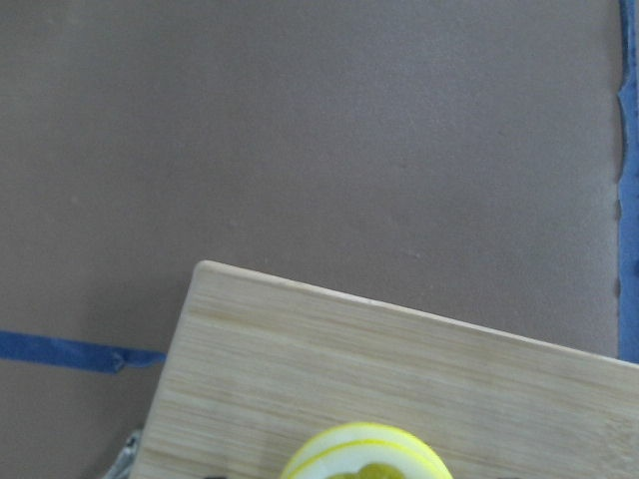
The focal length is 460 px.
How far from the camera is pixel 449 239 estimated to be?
190 millimetres

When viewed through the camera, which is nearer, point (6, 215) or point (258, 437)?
point (258, 437)

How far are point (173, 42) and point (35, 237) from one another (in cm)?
10.2

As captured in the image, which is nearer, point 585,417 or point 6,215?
point 585,417

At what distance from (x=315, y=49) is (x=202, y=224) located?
0.308 feet

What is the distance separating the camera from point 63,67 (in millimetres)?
203

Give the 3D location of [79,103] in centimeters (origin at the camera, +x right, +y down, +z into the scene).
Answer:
(-10.4, -5.8, 19.9)

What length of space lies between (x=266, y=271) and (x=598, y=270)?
0.14 m

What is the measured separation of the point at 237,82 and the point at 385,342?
12.8cm

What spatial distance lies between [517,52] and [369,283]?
128 millimetres

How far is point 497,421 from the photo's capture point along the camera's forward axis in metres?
0.16

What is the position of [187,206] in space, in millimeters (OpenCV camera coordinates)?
(-55, -13, 190)

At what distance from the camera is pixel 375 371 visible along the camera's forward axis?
0.521ft

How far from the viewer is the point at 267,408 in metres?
0.15

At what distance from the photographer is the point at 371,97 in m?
0.20

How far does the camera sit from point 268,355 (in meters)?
0.16

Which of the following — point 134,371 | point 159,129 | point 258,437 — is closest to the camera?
point 258,437

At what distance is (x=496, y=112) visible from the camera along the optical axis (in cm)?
20.4

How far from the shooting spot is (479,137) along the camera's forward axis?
20.1 cm

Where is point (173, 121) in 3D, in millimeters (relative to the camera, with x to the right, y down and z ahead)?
(-63, -50, 198)

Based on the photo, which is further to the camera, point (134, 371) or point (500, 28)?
point (500, 28)

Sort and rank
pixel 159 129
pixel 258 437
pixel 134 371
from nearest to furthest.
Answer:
pixel 258 437
pixel 134 371
pixel 159 129

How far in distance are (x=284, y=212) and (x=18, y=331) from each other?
11.2 centimetres
